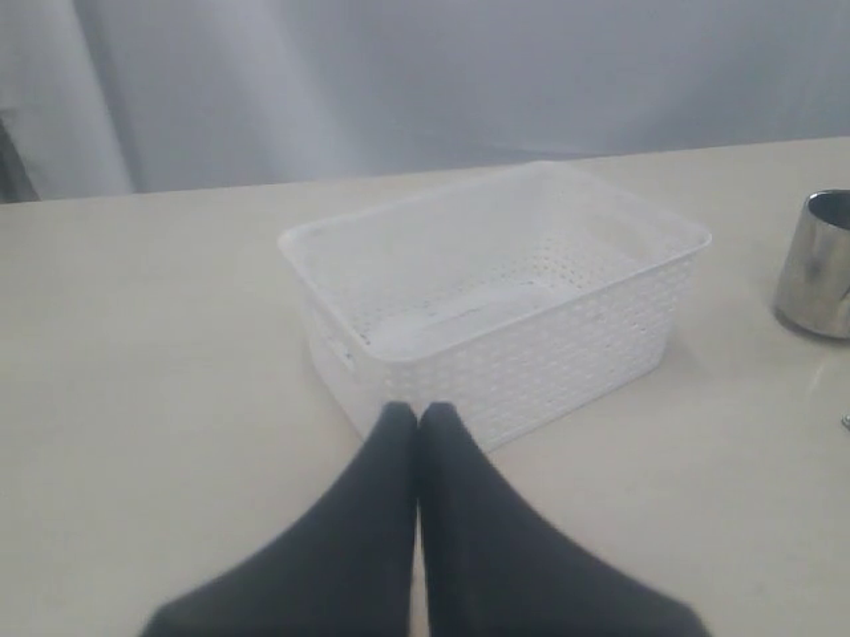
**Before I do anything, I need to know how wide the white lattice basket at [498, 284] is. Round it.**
I'd say 24 cm.

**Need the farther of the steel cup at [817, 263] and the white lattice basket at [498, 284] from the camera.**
The white lattice basket, I'd say.

